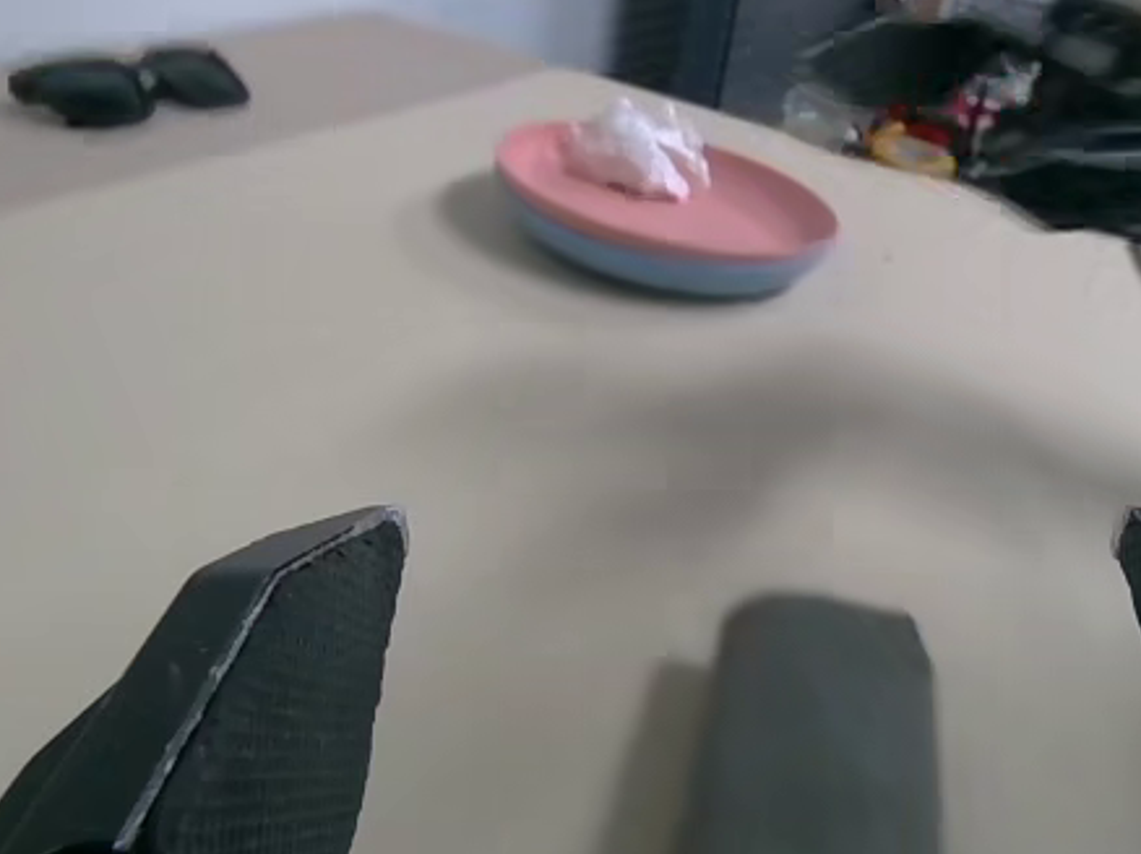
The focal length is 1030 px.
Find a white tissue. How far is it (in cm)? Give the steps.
Location: (642, 149)
Edge pixels: (566, 144), (704, 153)
Size in pixels = √((704 - 566)² + (153 - 144)²) = 138 px
Physical size ≈ 8.4 cm
Distance = focal length × physical size / size in pixels = 1030 × 8.4 / 138 = 62.7 cm
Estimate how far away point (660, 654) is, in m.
0.296
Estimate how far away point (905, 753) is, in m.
0.236
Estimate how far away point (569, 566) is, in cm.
31.9
